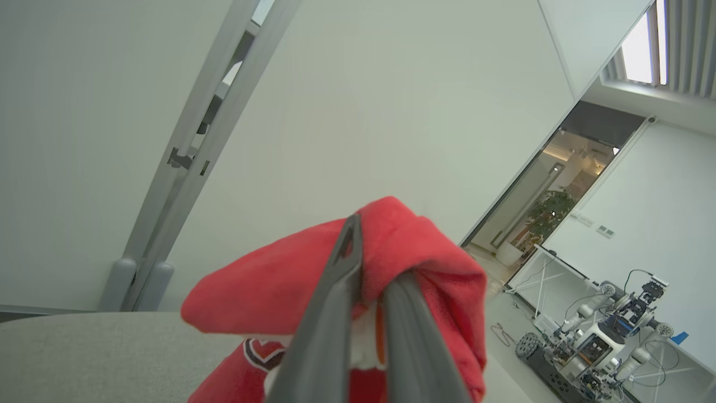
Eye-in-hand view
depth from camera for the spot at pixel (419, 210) The depth is 0.93m.
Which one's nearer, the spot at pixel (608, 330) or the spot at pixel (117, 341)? The spot at pixel (117, 341), by the look of it.
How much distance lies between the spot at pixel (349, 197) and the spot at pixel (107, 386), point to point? About 0.58m.
